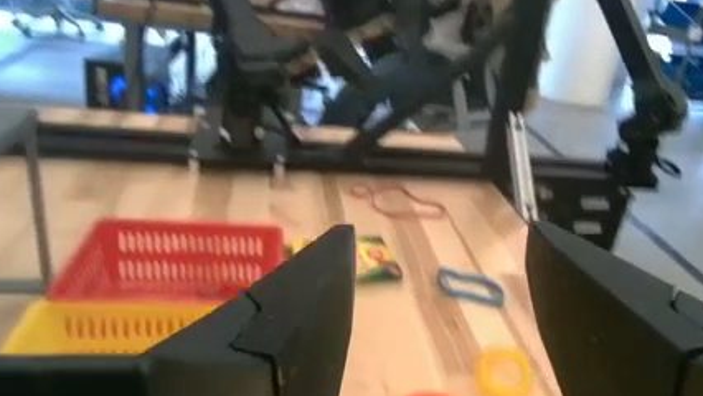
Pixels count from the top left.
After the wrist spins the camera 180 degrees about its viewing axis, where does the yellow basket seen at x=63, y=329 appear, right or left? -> right
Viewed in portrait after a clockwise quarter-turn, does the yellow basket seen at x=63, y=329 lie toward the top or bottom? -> top
